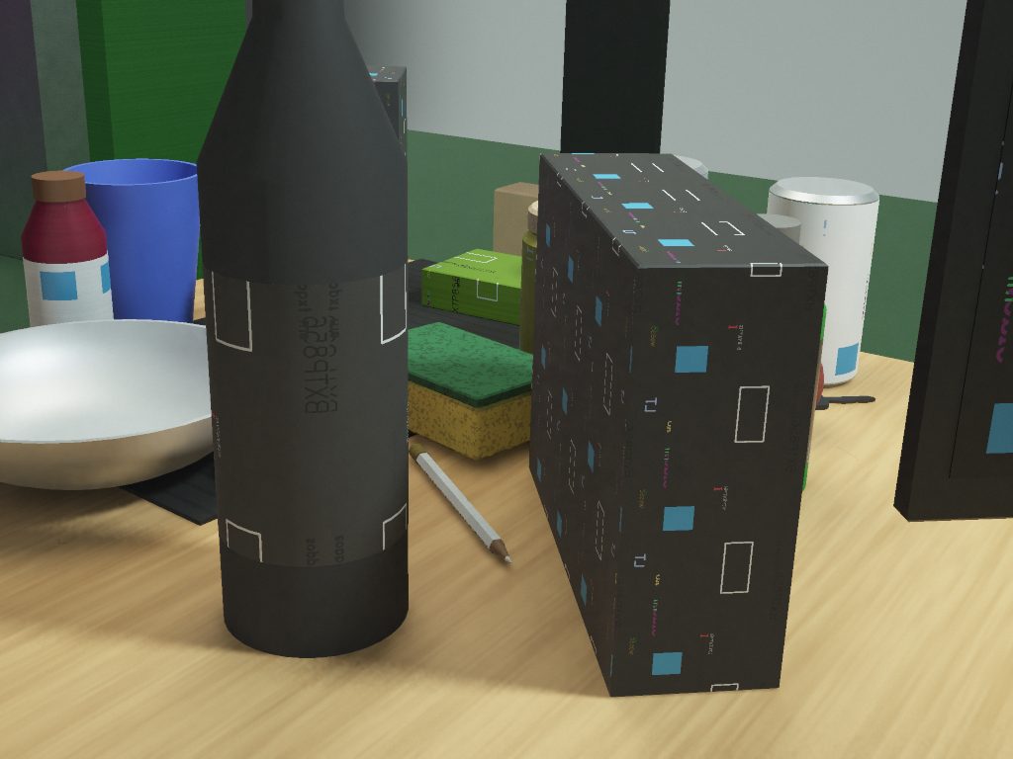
The camera's distance to the point at column 439, row 371 comes out to 68.3cm.
Straight-line distance, the cup at pixel column 147, row 234 to the bowl at pixel column 102, row 401: 14.3cm.
In this photo, of the point at column 647, row 664 and the bottle at pixel column 64, row 253, the more distant one is the bottle at pixel column 64, row 253.
Seen from the camera, the bowl at pixel column 102, row 401 lies at a depth of 70.4cm.
The camera sees the pencil at pixel column 459, row 502 at a depth of 60.3cm.
